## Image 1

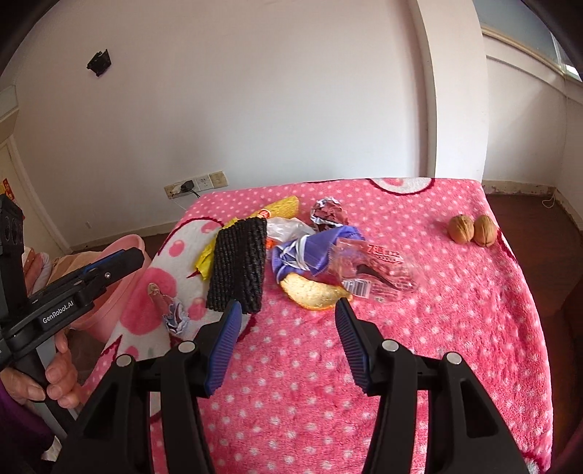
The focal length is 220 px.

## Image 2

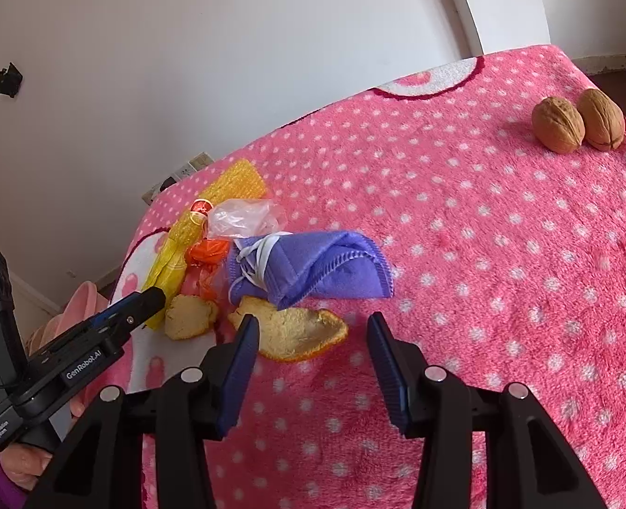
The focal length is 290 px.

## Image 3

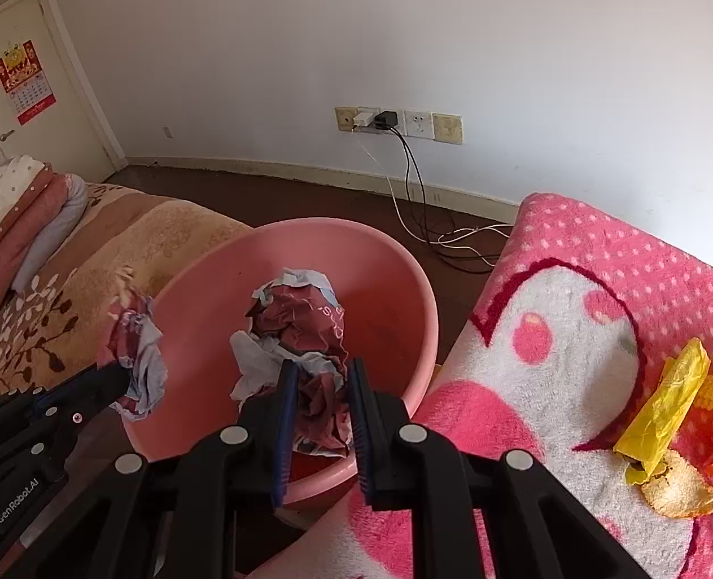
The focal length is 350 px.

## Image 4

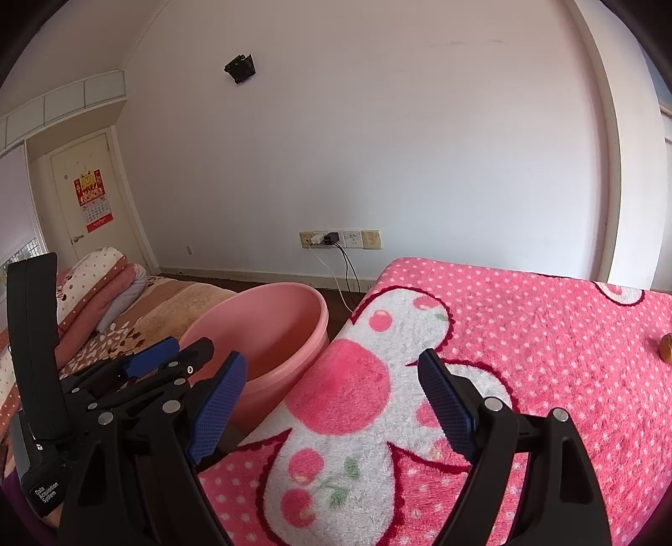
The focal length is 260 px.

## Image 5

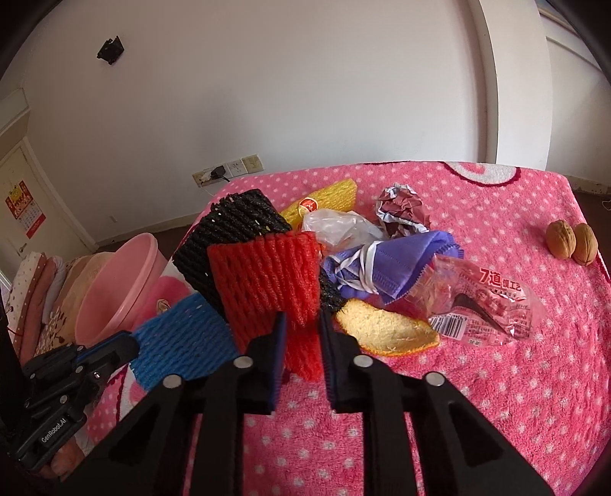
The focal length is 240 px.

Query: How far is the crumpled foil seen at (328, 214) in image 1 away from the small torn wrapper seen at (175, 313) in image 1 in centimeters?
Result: about 20.4 cm
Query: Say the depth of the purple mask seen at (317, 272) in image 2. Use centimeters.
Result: about 12.2 cm
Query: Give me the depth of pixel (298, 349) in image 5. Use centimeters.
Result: about 12.1 cm
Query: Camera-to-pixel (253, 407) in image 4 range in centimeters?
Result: about 23.7 cm
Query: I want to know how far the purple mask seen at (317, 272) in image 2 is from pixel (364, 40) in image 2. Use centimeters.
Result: about 82.8 cm
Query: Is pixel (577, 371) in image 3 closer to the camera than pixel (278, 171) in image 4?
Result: yes
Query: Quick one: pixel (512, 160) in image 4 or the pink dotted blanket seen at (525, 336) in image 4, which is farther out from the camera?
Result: pixel (512, 160) in image 4
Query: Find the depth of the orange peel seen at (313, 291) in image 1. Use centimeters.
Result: about 21.2 cm
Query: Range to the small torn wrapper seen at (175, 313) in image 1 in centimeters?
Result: about 21.9 cm
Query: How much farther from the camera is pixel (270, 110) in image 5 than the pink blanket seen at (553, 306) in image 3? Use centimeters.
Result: 58.4 cm
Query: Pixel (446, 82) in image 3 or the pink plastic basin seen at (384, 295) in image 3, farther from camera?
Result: pixel (446, 82) in image 3
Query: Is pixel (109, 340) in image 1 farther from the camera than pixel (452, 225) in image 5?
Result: yes
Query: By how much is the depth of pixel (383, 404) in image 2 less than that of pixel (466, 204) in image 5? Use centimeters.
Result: 8.4 cm
